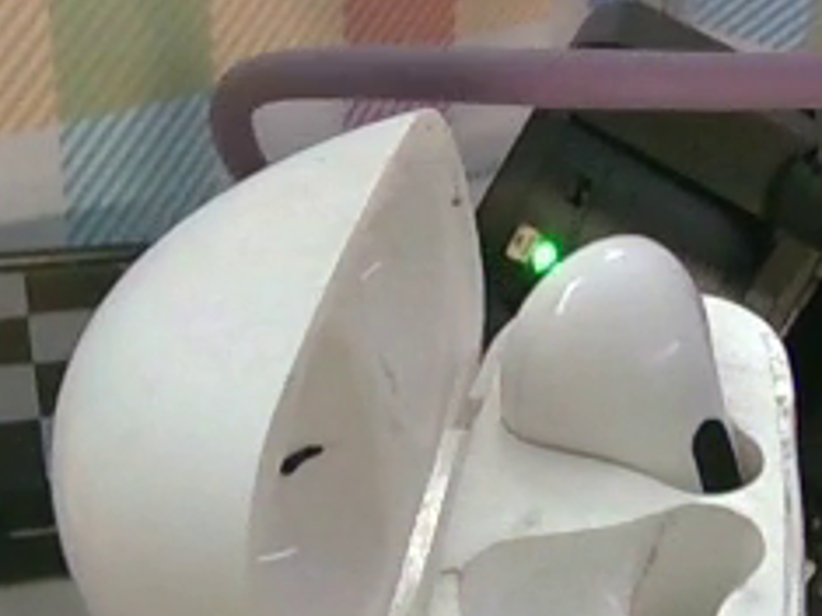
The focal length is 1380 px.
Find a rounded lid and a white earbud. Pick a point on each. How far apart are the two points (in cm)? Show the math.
Rounded lid: at (264, 383), depth ~ 6.2 cm
White earbud: at (606, 348), depth ~ 7.9 cm
Gap in the image plane ~ 1.6 cm
Depth gap = 7.9 - 6.2 = 1.7 cm
Total distance = sqrt(gap in the image plane**2 + depth gap**2) = sqrt(1.6**2 + 1.7**2) = 2.3 cm
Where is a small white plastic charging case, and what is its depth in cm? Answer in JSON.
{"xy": [320, 547], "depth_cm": 6.5}
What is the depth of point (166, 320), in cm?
6.6
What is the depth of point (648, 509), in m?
0.075
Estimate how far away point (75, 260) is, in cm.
59.4
